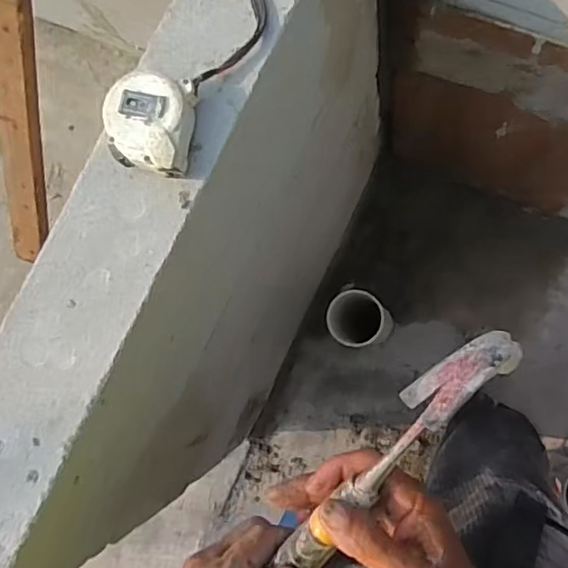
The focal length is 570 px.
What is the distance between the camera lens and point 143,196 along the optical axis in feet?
1.518

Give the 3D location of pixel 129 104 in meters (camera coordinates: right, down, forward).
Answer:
(-0.113, -0.135, 0.436)

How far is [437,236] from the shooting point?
124.9cm

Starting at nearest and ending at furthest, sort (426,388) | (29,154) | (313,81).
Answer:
(426,388) → (313,81) → (29,154)

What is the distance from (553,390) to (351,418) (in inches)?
17.56

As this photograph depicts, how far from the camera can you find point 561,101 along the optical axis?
0.741 meters

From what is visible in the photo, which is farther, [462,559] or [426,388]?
[462,559]

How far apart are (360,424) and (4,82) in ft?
3.069

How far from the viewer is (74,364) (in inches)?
18.10

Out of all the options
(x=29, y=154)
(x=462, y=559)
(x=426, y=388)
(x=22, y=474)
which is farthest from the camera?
(x=29, y=154)

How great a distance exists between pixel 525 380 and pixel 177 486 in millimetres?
783

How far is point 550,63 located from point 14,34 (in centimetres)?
76.3

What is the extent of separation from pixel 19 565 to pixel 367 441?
886mm

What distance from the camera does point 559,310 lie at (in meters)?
1.208

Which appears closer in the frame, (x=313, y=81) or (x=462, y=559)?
(x=462, y=559)

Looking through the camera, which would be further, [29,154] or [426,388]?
[29,154]

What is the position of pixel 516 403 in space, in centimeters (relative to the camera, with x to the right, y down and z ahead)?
(51.3, 26.1, 120.7)

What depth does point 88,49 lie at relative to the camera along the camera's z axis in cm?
145.0

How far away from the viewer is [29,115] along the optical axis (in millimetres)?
1013

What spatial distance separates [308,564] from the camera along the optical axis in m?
0.355

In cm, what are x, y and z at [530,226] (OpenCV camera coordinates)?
(55.5, -13.0, 121.2)

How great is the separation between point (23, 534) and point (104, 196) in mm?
257

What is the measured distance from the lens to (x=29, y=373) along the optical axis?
46.6 cm
